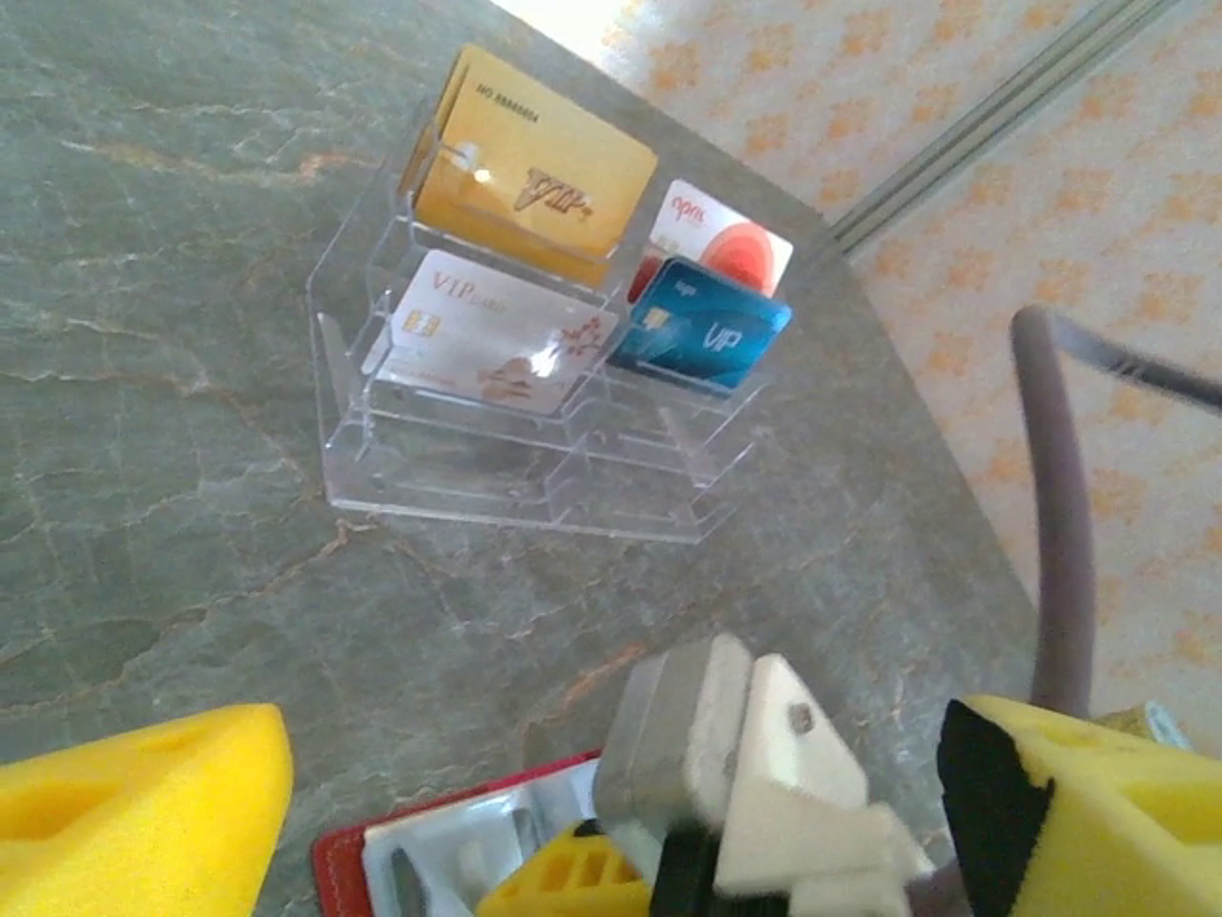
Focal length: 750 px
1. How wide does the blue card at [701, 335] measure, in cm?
5.4 cm
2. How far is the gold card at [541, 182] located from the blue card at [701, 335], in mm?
106 mm
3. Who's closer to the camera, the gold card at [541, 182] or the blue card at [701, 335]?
The gold card
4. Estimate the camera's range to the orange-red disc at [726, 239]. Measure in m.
0.338 m
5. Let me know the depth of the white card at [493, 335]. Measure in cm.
27.5 cm
